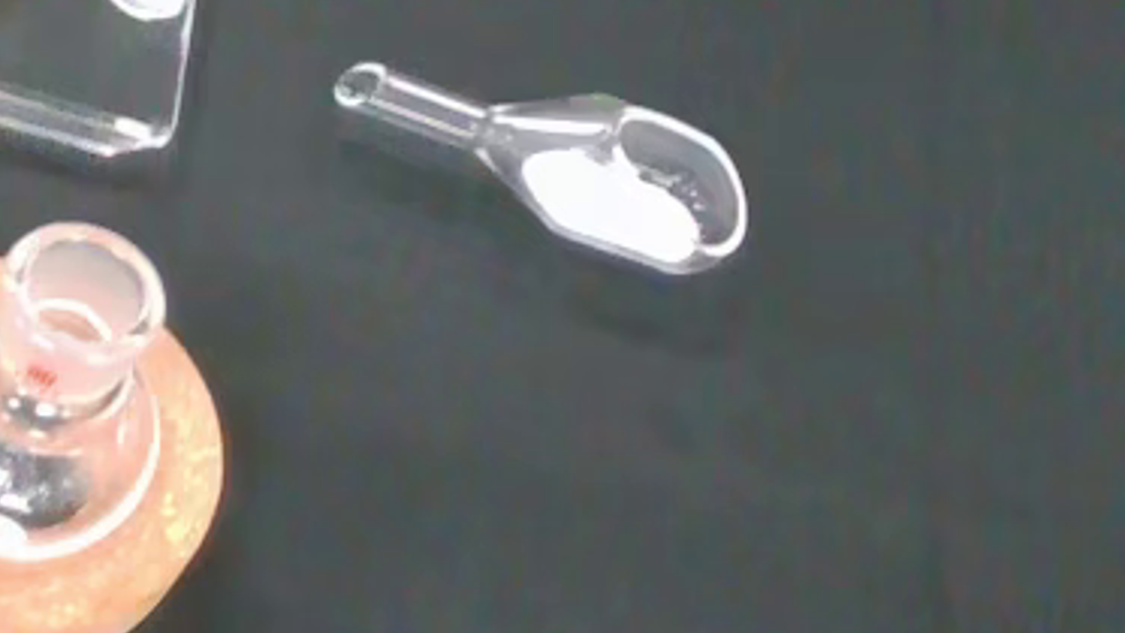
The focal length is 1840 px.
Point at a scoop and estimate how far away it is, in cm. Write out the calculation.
Pixel: (598, 164)
Endpoints: (336, 85), (745, 221)
Apparent size = √((745 − 336)² + (221 − 85)²) = 431 px
Actual size ≈ 10.8 cm
Depth = focal length × actual size ÷ apparent size = 1840 × 10.8 ÷ 431 = 46.1 cm
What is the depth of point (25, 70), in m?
0.415
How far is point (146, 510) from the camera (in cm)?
36.2
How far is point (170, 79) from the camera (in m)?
0.429
